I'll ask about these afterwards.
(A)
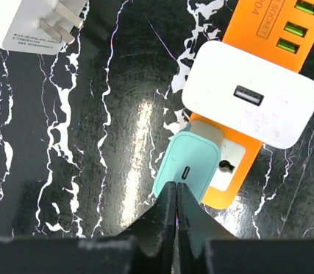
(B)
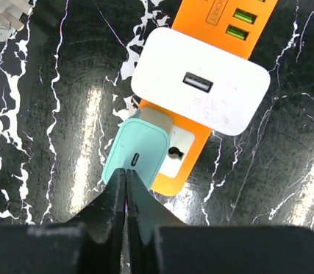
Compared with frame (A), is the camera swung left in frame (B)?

No.

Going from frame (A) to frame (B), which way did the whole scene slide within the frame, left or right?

Left.

